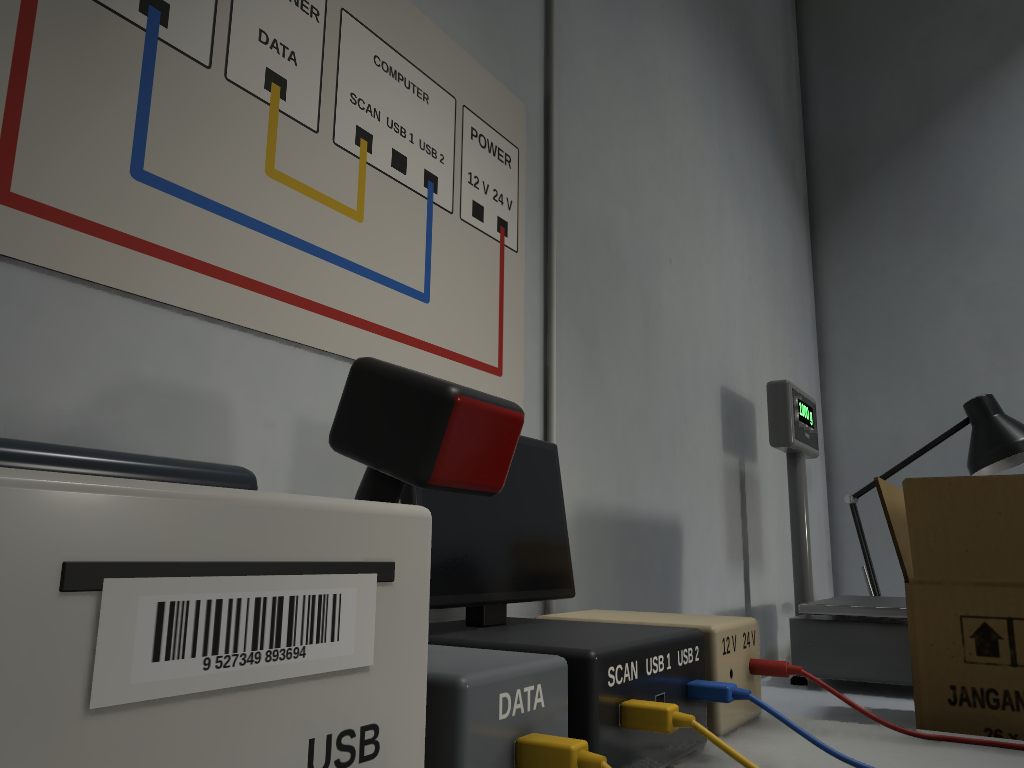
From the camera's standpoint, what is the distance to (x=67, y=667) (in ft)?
0.628

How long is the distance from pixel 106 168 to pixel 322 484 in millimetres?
220

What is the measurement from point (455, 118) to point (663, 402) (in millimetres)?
489

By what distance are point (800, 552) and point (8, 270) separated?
3.657ft

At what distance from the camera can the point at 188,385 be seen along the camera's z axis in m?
0.444

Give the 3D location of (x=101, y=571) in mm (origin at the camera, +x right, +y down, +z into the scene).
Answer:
(-100, 46, 200)

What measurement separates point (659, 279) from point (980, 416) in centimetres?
74.9

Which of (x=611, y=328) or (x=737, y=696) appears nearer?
(x=737, y=696)

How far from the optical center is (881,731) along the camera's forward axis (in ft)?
1.952

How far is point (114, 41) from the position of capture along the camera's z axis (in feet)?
1.390

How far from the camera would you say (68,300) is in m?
0.391

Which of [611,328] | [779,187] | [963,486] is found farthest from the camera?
[779,187]

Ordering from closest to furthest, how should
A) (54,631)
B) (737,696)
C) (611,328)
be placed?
(54,631) < (737,696) < (611,328)

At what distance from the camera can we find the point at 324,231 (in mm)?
542

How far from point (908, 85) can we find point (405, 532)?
6.584ft

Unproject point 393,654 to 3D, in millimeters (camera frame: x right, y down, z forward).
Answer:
(-41, 95, 288)

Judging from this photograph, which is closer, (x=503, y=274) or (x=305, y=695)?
(x=305, y=695)

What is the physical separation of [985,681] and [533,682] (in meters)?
0.488

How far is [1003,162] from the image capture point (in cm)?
176.5

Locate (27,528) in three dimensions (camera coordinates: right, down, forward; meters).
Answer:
(-0.110, 0.033, 0.187)

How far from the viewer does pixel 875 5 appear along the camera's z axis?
6.478ft

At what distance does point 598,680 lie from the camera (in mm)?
417

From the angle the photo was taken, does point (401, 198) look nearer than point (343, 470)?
No
